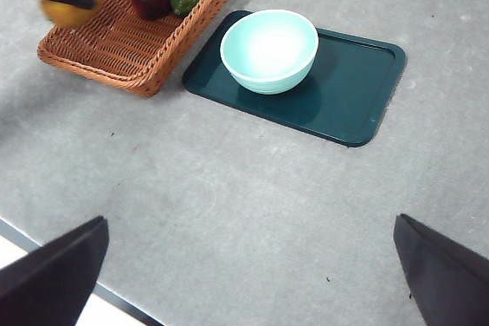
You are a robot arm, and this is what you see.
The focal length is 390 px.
**Question:** Compute the lateral displacement of the teal bowl @ (267, 48) from the center of the fingertips. Roughly is fine.
**Answer:** 2 cm to the right.

**Question:** How far ahead of your fingertips is the teal bowl @ (267, 48), counting only the way the gripper faces? Roughly is fine.
**Answer:** Roughly 42 cm.

**Question:** left/right distance from the fingertips to the dark teal plate @ (337, 105)
Roughly is fine.
**Answer:** 11 cm to the right.

